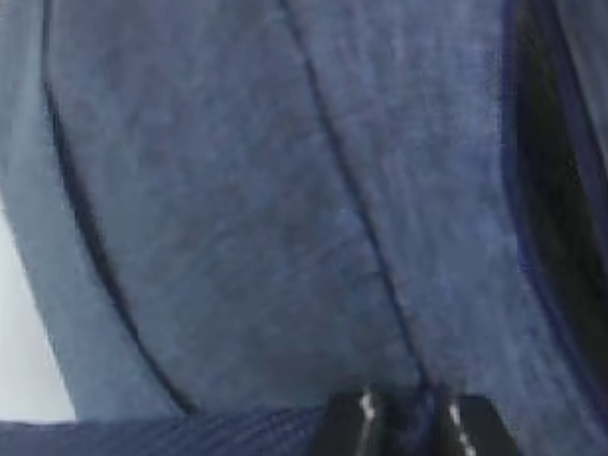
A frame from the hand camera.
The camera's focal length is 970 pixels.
In this image, the depth of the point at 421,275 is roughly 114 millimeters.
Looking through the camera, the point at 514,297 is about 116 millimeters away.
From the look of it, the point at 376,186 is 114 millimeters from the camera.
From where the picture was taken, the point at 464,107 is about 115 millimeters away.
